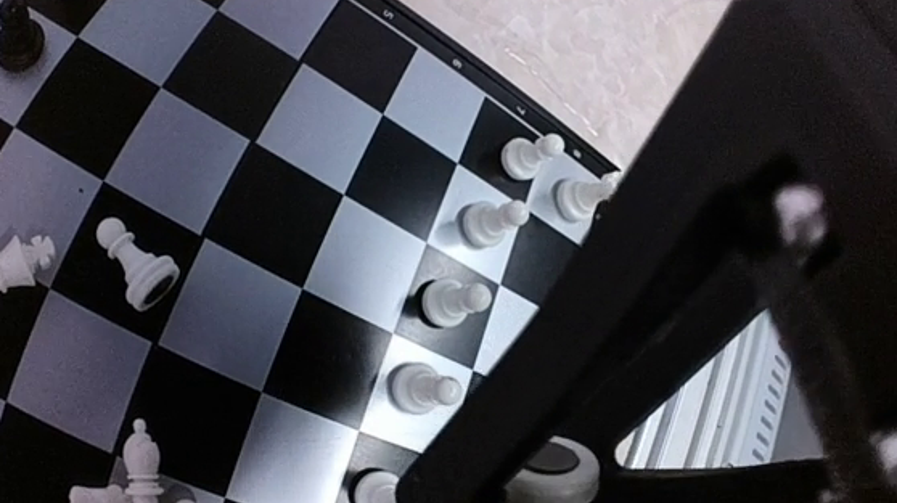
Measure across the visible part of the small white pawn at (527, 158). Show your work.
Physical size ≈ 2.2 cm
Edge pixels: (501, 162), (562, 153)
Apparent size = sqrt((562 - 501)^2 + (162 - 153)^2) = 62 px
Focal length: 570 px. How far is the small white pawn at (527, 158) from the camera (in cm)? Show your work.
Depth = focal length * physical size / apparent size = 570 * 2.2 / 62 = 20.2 cm
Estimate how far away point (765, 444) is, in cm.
32.1
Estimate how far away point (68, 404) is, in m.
0.11
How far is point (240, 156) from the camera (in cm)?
14.7
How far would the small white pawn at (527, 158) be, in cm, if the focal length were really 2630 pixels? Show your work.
Depth = focal length * physical size / apparent size = 2630 * 2.2 / 62 = 93.3 cm
